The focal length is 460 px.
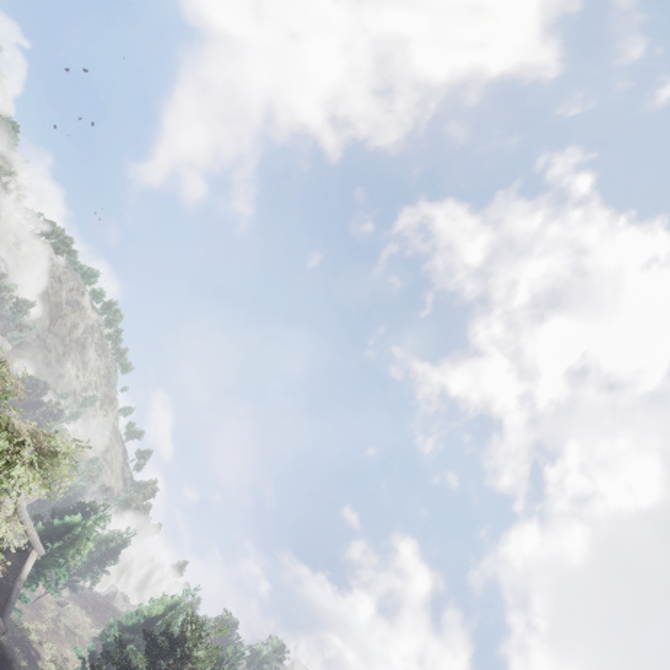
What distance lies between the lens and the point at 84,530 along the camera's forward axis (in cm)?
3403

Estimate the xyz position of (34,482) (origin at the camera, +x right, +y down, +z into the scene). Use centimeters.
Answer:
(-431, 216, 690)

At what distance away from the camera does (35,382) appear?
271 ft

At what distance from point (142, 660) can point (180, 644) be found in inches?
82.1

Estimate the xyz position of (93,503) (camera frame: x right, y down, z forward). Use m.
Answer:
(-21.75, 15.58, 43.09)

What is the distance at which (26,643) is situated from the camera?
4137 centimetres

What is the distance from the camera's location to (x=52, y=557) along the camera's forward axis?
31.8 meters

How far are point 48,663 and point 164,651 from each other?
3121 centimetres

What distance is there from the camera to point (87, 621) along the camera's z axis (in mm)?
74522

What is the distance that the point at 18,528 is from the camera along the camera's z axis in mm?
15138

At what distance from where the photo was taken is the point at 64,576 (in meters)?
33.2

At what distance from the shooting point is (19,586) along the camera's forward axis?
78.5 feet

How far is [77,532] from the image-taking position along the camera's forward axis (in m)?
34.0

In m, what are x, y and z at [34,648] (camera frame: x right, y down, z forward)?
(-26.44, 28.01, 41.79)

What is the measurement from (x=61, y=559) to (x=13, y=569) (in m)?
8.89
